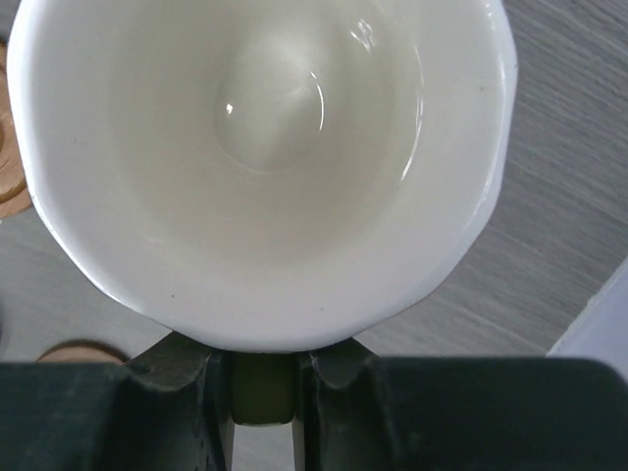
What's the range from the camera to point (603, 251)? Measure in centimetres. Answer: 30
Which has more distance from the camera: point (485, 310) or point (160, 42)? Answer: point (485, 310)
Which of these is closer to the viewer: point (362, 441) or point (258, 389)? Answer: point (362, 441)
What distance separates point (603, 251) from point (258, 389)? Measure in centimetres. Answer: 28
